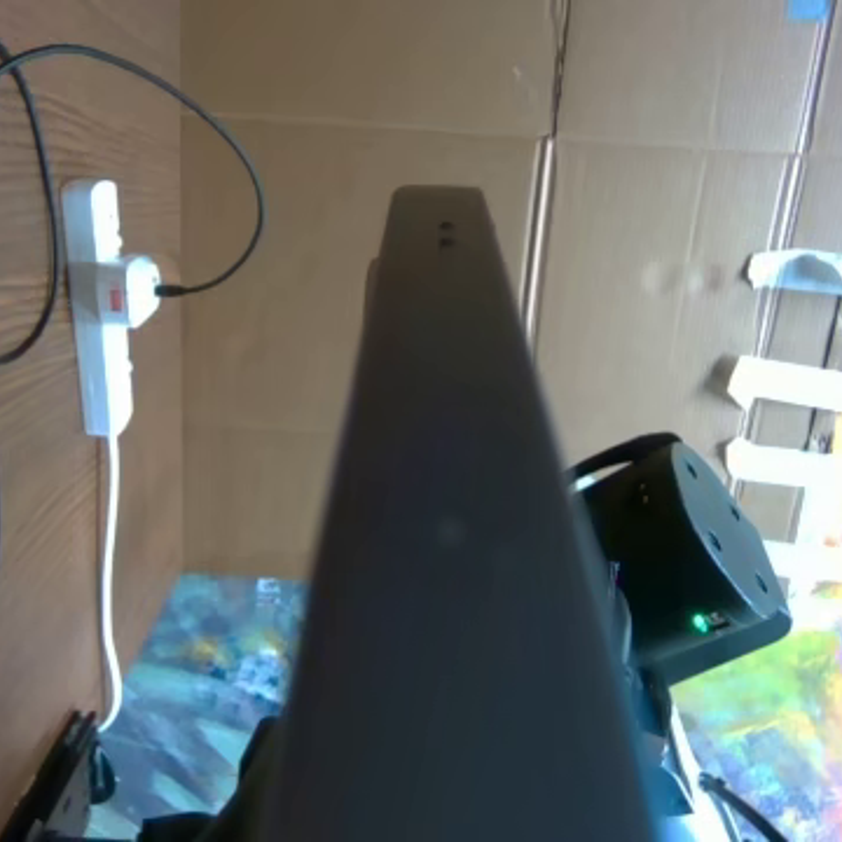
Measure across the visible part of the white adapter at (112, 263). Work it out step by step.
Real size ~ 20.0 cm
Edge pixels: (103, 180), (129, 417)
Apparent size = sqrt((129 - 103)**2 + (417 - 180)**2) = 238 px
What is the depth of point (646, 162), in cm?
91.6
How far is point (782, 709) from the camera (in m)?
1.14
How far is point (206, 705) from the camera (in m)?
1.13
